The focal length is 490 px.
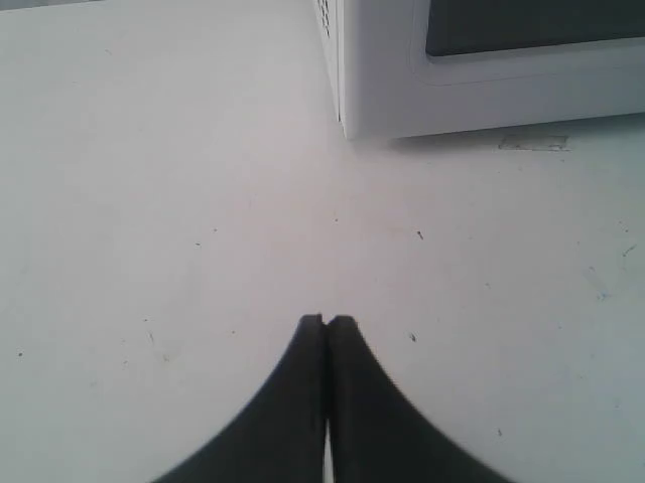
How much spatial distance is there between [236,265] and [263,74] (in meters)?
0.22

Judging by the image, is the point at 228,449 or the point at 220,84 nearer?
the point at 228,449

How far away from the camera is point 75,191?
317 millimetres

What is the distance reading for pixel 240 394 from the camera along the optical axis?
21.0cm

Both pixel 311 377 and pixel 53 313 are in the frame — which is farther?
pixel 53 313

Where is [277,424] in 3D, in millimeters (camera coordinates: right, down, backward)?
(-6, 30, -73)

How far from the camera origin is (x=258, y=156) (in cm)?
34.1

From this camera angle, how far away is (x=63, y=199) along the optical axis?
31.1 centimetres

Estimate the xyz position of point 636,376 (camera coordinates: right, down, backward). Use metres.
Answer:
(0.130, 0.065, -0.206)

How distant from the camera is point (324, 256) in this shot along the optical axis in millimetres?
270

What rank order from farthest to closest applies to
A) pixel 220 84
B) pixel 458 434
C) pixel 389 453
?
1. pixel 220 84
2. pixel 458 434
3. pixel 389 453

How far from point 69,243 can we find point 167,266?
0.06 m

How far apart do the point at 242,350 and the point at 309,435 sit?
0.16 meters

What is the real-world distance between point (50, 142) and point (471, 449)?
335mm

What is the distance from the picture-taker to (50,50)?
480mm

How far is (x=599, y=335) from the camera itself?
0.22m

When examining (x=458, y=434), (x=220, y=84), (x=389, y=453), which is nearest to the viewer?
(x=389, y=453)

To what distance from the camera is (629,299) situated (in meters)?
0.23

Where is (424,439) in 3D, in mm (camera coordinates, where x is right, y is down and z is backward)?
(15, 31, -70)

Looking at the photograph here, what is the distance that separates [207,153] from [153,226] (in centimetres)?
7.6

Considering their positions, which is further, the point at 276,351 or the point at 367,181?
the point at 367,181

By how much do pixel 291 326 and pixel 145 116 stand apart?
9.11 inches

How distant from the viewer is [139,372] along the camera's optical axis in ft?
0.72
